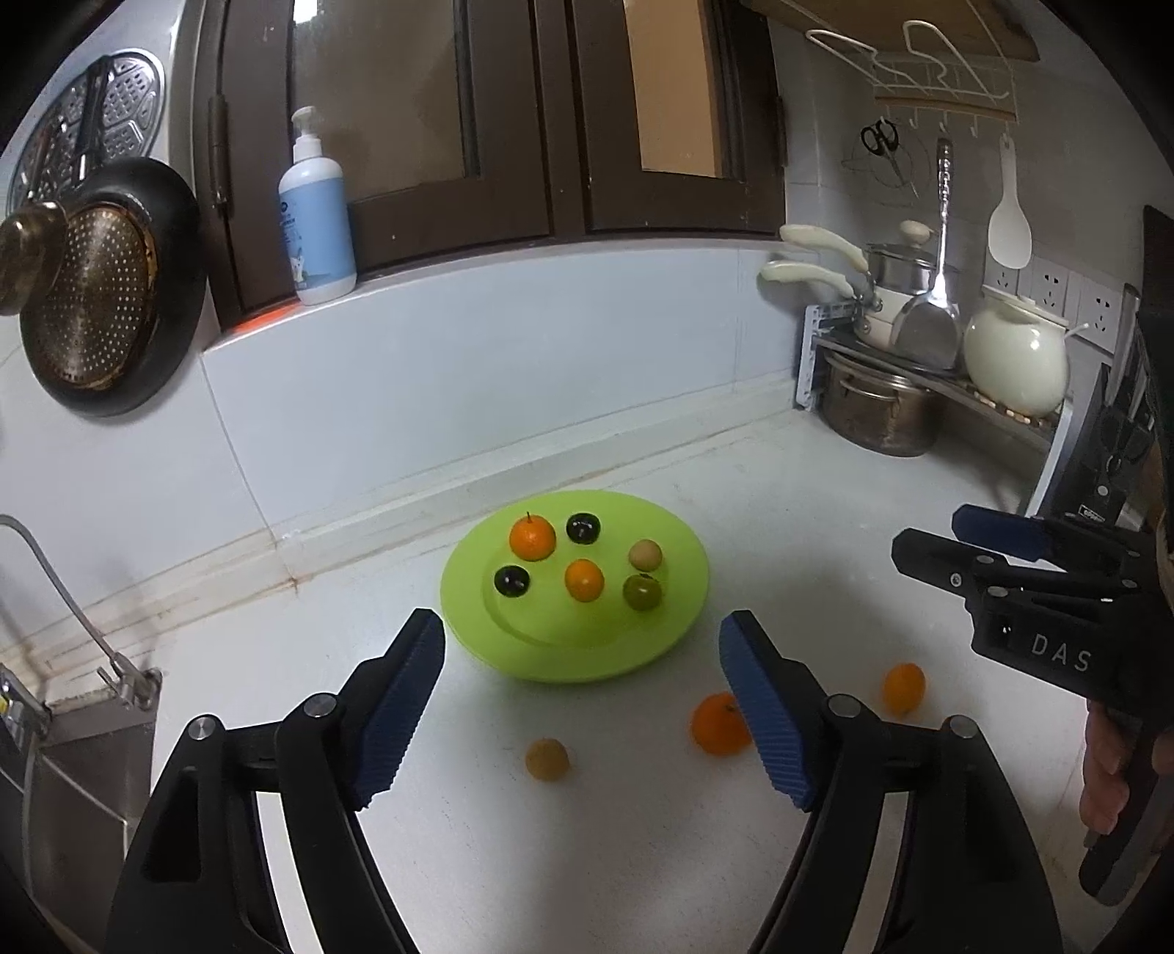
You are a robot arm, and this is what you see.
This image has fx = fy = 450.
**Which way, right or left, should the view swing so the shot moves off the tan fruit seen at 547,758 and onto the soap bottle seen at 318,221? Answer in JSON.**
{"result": "left"}

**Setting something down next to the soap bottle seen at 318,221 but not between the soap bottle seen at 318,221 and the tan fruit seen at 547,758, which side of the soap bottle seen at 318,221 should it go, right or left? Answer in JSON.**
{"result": "left"}

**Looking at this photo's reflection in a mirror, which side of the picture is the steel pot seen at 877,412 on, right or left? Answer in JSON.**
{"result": "left"}

